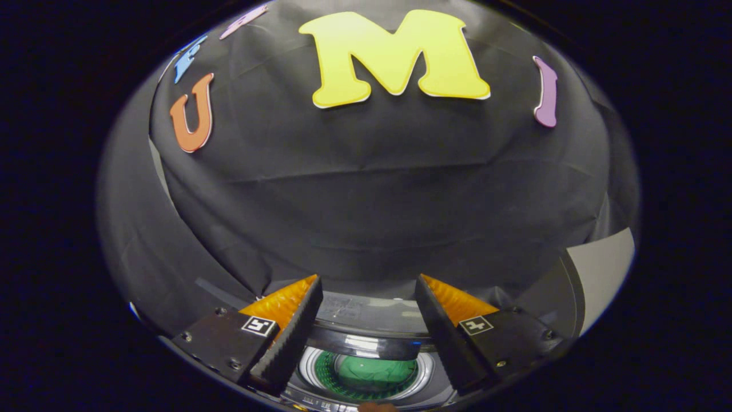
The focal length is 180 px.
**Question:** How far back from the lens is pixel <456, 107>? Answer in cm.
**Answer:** Roughly 26.7 centimetres

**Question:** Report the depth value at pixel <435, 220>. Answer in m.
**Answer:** Roughly 0.448 metres

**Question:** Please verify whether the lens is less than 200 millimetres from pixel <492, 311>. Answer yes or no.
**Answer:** Yes

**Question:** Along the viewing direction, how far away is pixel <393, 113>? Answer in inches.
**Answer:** Roughly 11.5 inches

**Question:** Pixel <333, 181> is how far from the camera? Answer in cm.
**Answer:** Roughly 39.6 centimetres

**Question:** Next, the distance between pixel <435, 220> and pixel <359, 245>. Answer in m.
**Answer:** Roughly 0.226 metres

